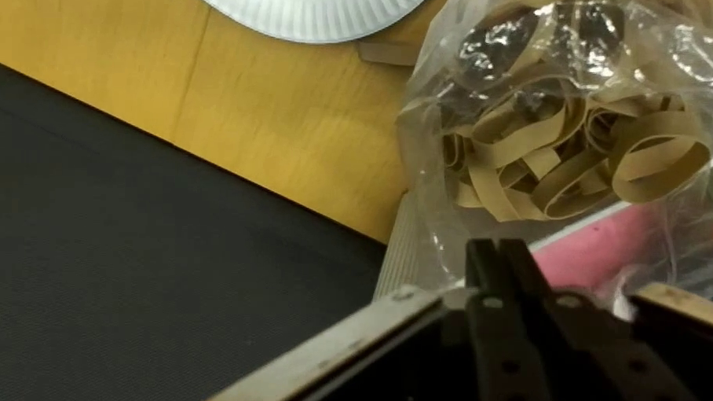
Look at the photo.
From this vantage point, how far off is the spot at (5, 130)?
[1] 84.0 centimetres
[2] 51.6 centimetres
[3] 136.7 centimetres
[2]
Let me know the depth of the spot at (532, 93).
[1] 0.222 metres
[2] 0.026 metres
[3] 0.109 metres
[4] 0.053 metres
[1]
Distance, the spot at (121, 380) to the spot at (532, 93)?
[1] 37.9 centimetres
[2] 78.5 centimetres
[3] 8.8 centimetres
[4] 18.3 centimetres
[1]
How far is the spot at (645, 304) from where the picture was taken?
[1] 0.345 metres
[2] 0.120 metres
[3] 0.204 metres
[2]
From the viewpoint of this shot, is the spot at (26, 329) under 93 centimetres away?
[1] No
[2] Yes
[2]
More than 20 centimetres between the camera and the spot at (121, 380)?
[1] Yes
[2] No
[1]
